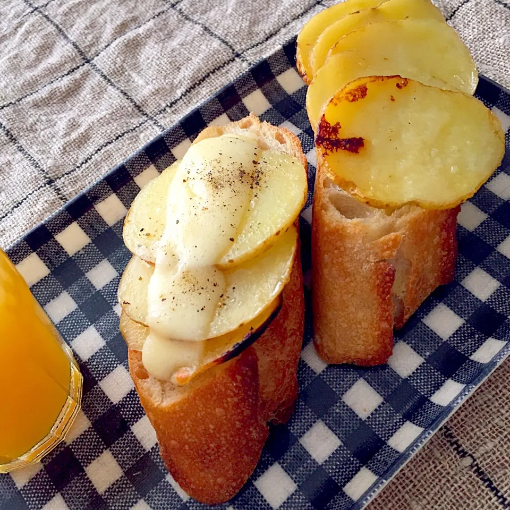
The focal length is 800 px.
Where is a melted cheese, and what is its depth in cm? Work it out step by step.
Position in the image: (195, 250)
Endpoints: (159, 377), (227, 135)
Apparent size = √((227 − 159)² + (377 − 135)²) = 251 px
Real size ≈ 7.5 cm
Depth = focal length × real size / apparent size = 800 × 7.5 / 251 = 23.9 cm
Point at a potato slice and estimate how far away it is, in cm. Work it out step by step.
Position in the image: (408, 143)
Endpoints: (319, 132), (502, 154)
Apparent size = √((502 − 319)² + (154 − 132)²) = 184 px
Real size ≈ 5.5 cm
Depth = focal length × real size / apparent size = 800 × 5.5 / 184 = 23.9 cm
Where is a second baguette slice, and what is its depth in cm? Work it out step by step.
Position in the image: (372, 271)
Endpoints: (343, 362), (391, 212)
Apparent size = √((391 − 343)² + (362 − 212)²) = 157 px
Real size ≈ 5.2 cm
Depth = focal length × real size / apparent size = 800 × 5.2 / 157 = 26.5 cm
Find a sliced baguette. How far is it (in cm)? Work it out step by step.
Position in the image: (229, 388)
Endpoints: (200, 500), (290, 133)
Apparent size = √((290 − 200)² + (500 − 133)²) = 378 px
Real size ≈ 11.8 cm
Depth = focal length × real size / apparent size = 800 × 11.8 / 378 = 25.0 cm
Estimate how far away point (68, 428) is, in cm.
26.9
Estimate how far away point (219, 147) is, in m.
0.262
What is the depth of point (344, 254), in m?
0.264
